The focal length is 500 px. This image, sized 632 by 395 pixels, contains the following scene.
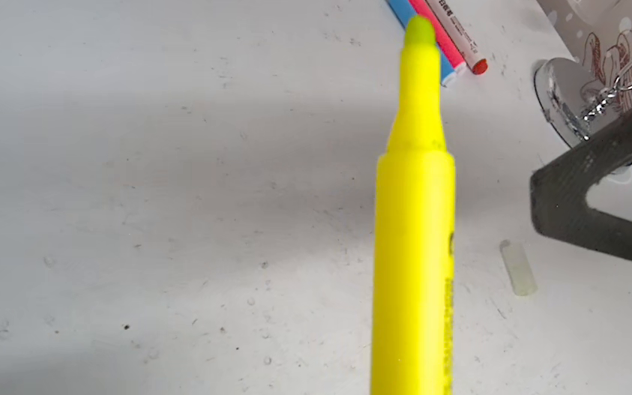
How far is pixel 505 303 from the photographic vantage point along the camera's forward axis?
13.17 inches

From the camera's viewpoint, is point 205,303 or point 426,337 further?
point 205,303

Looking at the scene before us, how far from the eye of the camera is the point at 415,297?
8.5cm

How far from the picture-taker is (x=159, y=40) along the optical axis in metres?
0.326

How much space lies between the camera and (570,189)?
0.396 ft

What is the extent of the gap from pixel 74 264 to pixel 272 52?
0.631 feet

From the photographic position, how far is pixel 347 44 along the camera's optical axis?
0.414m

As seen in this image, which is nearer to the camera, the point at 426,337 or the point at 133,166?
the point at 426,337

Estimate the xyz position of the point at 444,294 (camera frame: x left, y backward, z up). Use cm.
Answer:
(-2.3, -8.7, -1.6)

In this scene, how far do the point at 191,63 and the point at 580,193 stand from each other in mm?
259

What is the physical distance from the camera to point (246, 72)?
13.58 inches

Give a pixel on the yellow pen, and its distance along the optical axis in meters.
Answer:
(408,309), 0.084 meters

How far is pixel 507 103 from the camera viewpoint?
1.602 feet

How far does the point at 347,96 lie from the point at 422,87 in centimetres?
28.8

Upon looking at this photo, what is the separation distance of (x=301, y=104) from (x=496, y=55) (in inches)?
11.23

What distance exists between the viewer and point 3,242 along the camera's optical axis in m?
0.228

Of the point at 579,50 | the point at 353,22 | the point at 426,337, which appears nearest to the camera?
the point at 426,337

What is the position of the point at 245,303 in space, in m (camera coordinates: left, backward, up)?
(0.032, -0.256, -0.049)
